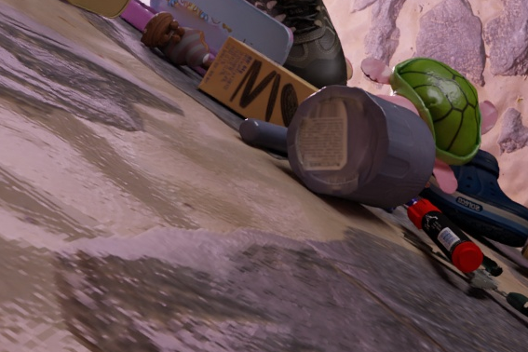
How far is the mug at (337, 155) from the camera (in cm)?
64.4
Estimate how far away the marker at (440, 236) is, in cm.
64.1
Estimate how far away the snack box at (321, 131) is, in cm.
76.2
